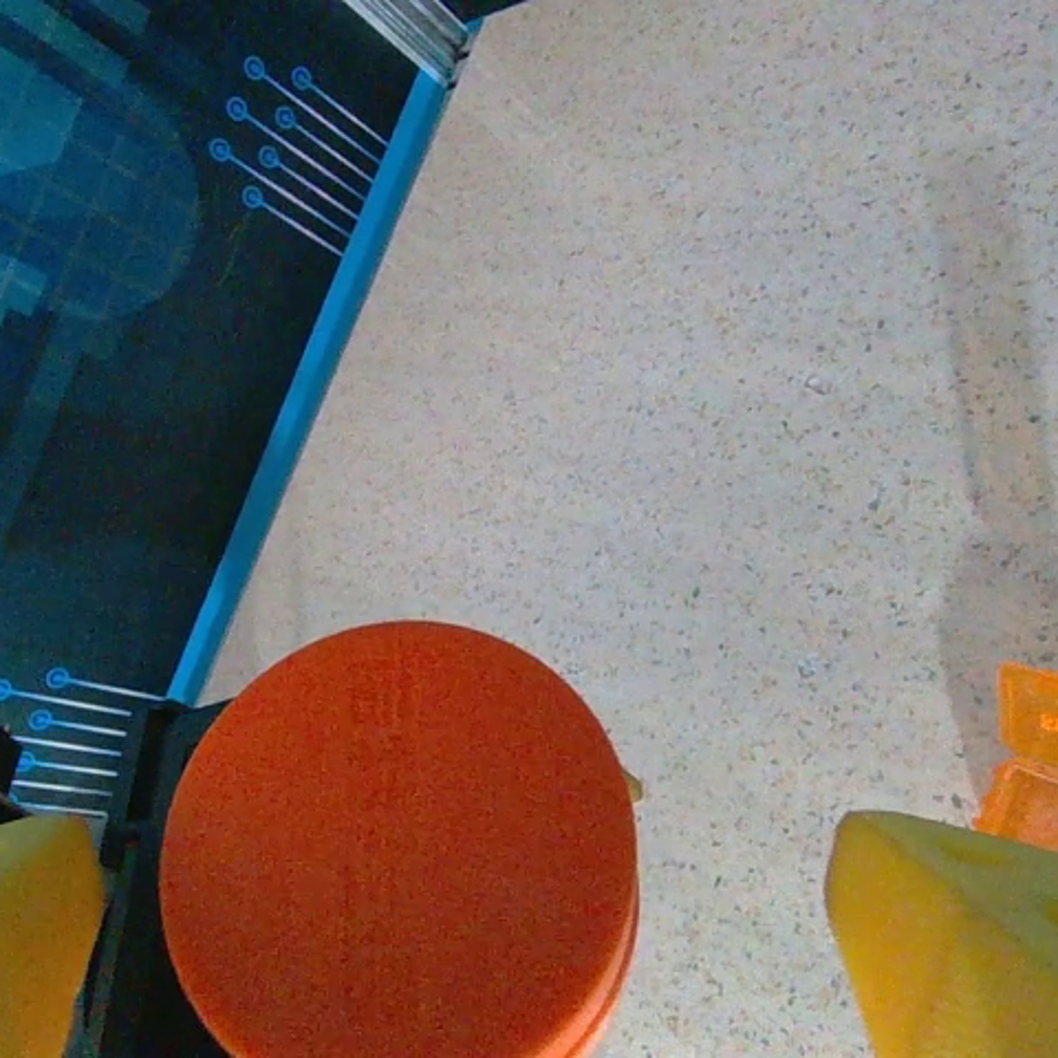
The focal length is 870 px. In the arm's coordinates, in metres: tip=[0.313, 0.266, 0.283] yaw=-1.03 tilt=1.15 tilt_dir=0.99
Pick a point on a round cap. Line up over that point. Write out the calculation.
Round cap: at (402, 840)
Spot straight below the gripper: (461, 858)
Offset right in the picture ≈ 0.001 m
Offset up in the picture ≈ 0.000 m
Picture right, in the arm's axes = (cos(yaw), sin(yaw)) = (cos(-1.03), sin(-1.03)) = (0.515, -0.857)
Picture up, in the arm's axes = (-sin(yaw), cos(yaw)) = (0.857, 0.515)
Move = offset right * picture right + offset up * picture up = 0.001 * (0.515, -0.857) + 0.000 * (0.857, 0.515) = (0.001, -0.001) m
New position = tip + move = (0.313, 0.266) + (0.001, -0.001) = (0.314, 0.265) m
Length of the move = sqrt(0.001^2 + (-0.001)^2) = 0.001 m
Lined up to begin with (within 0.02 m)? 0.001 < 0.02, so yes
